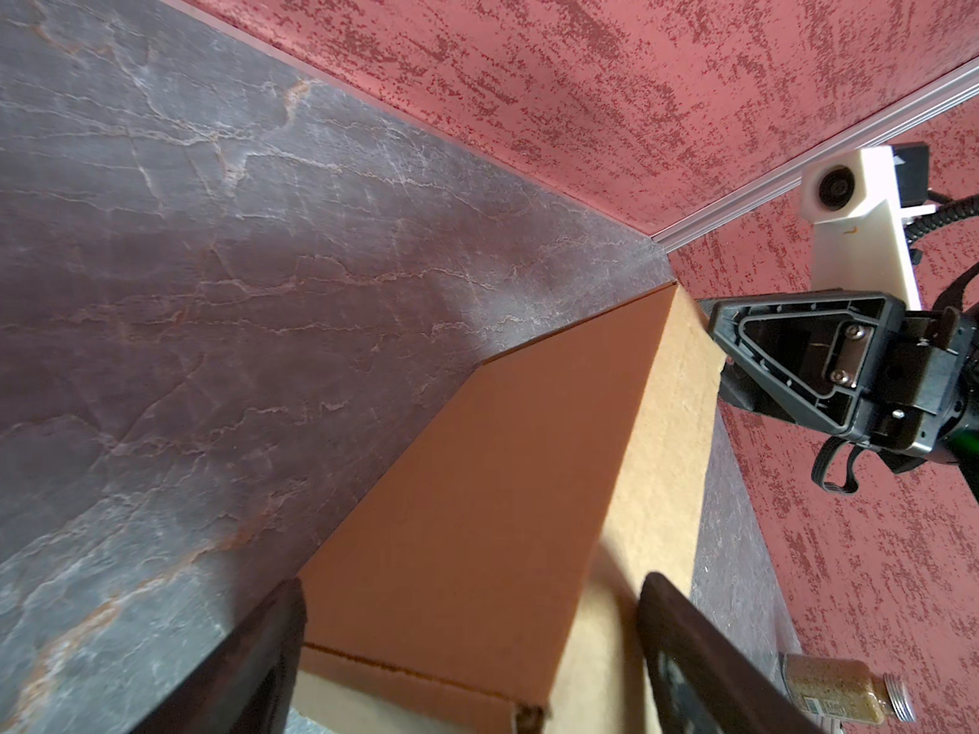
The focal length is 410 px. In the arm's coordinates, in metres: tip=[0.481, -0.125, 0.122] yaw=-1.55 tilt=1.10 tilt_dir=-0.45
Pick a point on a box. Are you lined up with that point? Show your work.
Box: pixel (500, 620)
Where the gripper would land, going straight down: (331, 597)
Error right in the picture ≈ 0.006 m
Error up in the picture ≈ -0.003 m
Picture right, in the arm's axes = (cos(yaw), sin(yaw)) = (cos(-1.55), sin(-1.55)) = (0.021, -1.000)
Picture up, in the arm's axes = (-sin(yaw), cos(yaw)) = (1.000, 0.021)
Move = error right · picture right + error up · picture up = 0.006 · (0.021, -1.000) + (-0.003) · (1.000, 0.021) = (-0.003, -0.006) m
New position = tip + move = (0.481, -0.125) + (-0.003, -0.006) = (0.478, -0.131) m
Length of the move = √((-0.003)² + (-0.006)²) = 0.007 m
Lined up (within 0.02 m)? 0.007 < 0.02, so yes
